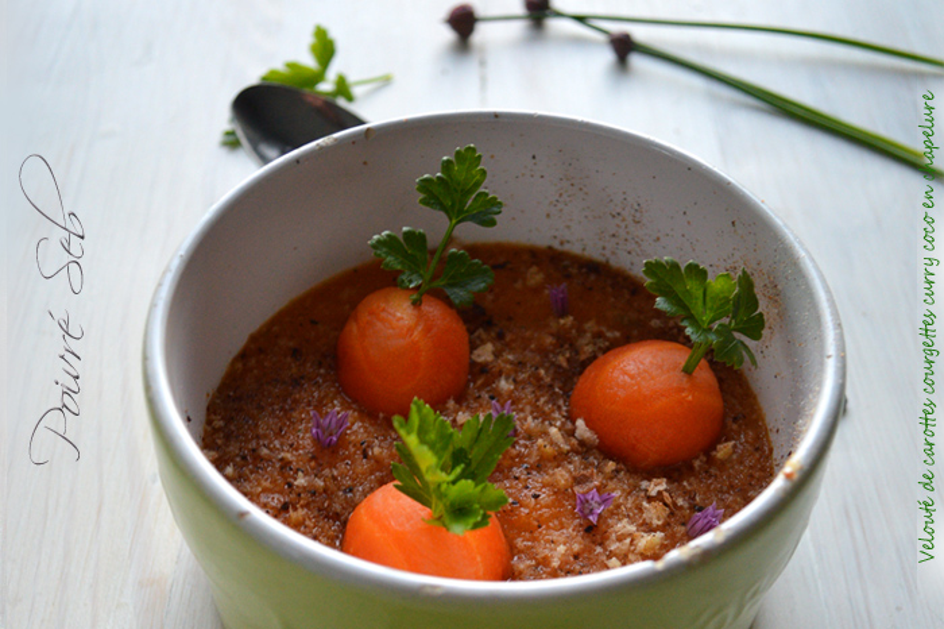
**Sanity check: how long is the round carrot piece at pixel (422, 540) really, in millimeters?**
29 mm

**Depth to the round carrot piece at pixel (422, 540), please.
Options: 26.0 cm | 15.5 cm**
26.0 cm

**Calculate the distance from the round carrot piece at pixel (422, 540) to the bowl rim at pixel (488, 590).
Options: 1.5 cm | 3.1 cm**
3.1 cm

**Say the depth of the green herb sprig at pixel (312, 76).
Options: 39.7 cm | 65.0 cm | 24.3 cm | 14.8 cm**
39.7 cm

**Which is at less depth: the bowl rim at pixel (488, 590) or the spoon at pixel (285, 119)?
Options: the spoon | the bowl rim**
the bowl rim

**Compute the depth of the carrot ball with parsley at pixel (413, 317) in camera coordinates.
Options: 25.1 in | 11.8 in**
11.8 in

